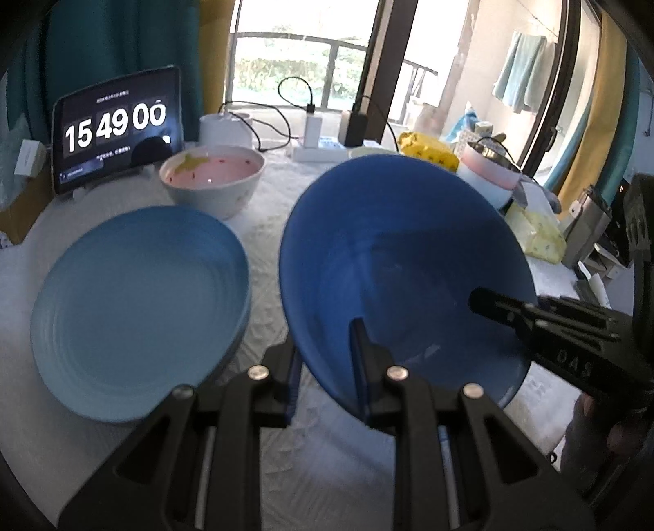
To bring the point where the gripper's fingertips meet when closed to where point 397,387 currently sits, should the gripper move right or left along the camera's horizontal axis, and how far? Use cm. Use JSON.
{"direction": "right", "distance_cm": 2.4}

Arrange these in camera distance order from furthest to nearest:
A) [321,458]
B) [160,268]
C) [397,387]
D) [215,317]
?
[160,268] > [215,317] > [321,458] > [397,387]

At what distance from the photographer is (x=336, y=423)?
137mm

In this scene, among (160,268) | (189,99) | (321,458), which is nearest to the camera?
(321,458)

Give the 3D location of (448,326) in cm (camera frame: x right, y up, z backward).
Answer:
(9.2, -4.7, -16.8)

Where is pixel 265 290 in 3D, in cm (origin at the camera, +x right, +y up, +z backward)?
(-4.9, -2.2, -20.2)

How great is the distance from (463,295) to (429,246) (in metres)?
0.048

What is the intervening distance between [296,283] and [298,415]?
95 mm

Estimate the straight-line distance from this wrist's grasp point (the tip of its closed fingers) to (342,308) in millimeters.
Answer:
35

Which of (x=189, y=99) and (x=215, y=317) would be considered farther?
(x=189, y=99)

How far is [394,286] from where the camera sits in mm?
186

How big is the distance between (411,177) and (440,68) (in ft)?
7.621

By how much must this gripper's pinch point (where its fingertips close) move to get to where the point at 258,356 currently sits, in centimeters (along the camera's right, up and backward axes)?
(-4.6, -3.0, -3.1)

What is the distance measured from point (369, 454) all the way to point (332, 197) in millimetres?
162

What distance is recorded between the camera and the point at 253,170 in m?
0.268

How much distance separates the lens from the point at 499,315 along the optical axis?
125 millimetres

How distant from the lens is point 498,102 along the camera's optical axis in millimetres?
1595

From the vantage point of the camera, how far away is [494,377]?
0.367 ft

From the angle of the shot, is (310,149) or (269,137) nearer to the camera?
(310,149)

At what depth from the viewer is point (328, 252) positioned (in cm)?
15.7

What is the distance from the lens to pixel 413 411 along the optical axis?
0.198 feet

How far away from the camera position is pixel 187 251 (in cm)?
19.6

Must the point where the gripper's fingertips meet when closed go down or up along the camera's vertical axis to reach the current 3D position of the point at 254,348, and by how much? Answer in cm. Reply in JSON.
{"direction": "down", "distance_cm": 2.5}

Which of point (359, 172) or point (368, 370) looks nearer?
point (368, 370)

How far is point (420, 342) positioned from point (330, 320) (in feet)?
0.233

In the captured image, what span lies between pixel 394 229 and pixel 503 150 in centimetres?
47.5

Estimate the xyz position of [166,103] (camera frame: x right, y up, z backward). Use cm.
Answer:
(-25.2, 25.6, -27.9)
